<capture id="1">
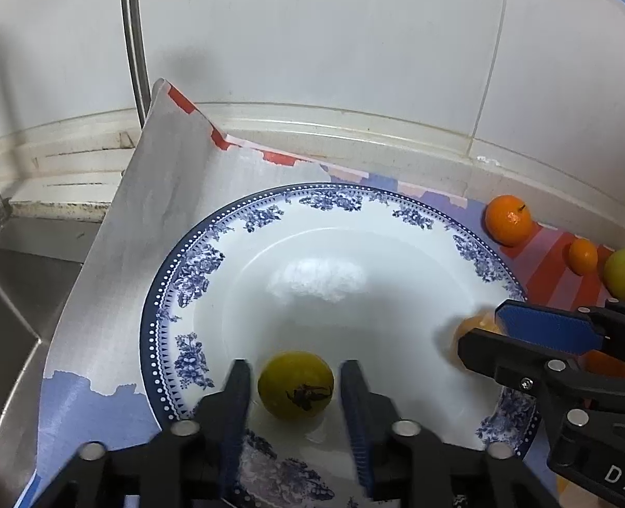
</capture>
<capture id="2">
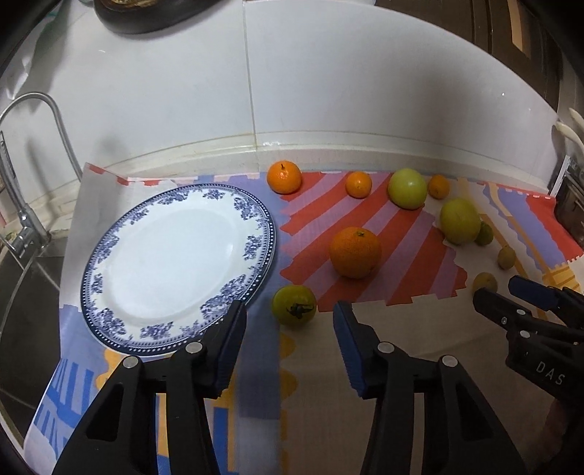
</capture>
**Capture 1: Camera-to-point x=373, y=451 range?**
The camera is separated from point x=373, y=451 by 67 millimeters.

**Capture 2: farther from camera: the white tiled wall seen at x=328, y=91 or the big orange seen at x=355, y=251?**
Comparing the big orange seen at x=355, y=251 and the white tiled wall seen at x=328, y=91, the more distant object is the white tiled wall.

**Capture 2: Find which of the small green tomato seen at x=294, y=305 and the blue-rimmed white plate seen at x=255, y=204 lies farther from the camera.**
Between the small green tomato seen at x=294, y=305 and the blue-rimmed white plate seen at x=255, y=204, the one lying at greater depth is the blue-rimmed white plate.

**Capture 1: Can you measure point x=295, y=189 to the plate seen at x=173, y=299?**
Between point x=295, y=189 and the plate seen at x=173, y=299, the distance is 119 millimeters.

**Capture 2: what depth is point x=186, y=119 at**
From the lens, point x=186, y=119 is about 238 millimeters away.

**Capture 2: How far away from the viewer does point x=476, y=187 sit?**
By my estimate, point x=476, y=187 is 273 millimeters from the camera.

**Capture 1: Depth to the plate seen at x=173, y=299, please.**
From the lens, the plate seen at x=173, y=299 is about 150 millimeters away.

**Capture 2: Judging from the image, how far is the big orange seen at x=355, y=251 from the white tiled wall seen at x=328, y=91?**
Between the big orange seen at x=355, y=251 and the white tiled wall seen at x=328, y=91, the distance is 202 millimeters.

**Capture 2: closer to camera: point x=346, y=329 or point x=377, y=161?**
From the camera's viewpoint, the closer of point x=346, y=329 and point x=377, y=161 is point x=346, y=329.

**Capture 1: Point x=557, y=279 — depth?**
Looking through the camera, point x=557, y=279 is about 207 millimeters away.

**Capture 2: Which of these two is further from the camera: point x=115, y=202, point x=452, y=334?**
Of the pair point x=115, y=202 and point x=452, y=334, the one farther out is point x=115, y=202.

